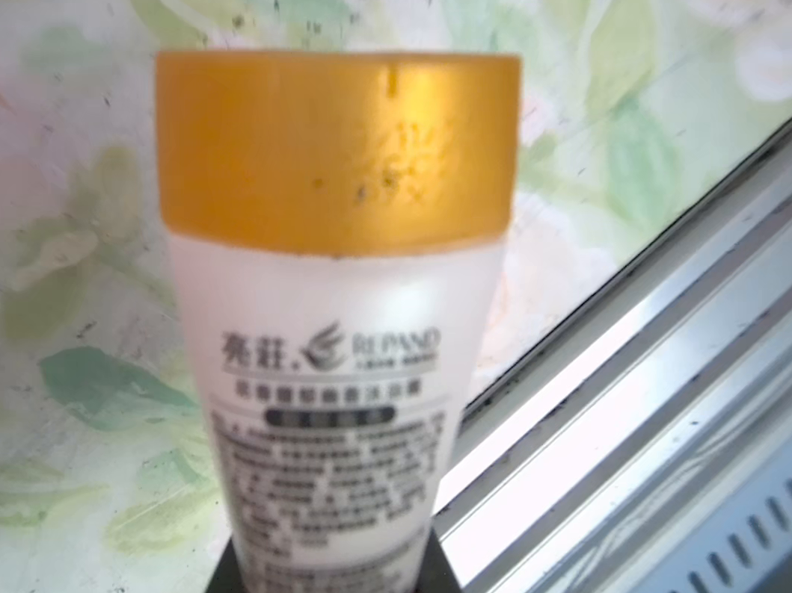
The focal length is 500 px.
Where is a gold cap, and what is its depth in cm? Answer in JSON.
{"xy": [339, 155], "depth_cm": 4.9}
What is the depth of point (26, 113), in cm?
15.1
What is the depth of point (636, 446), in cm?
19.6
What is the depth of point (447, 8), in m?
0.170
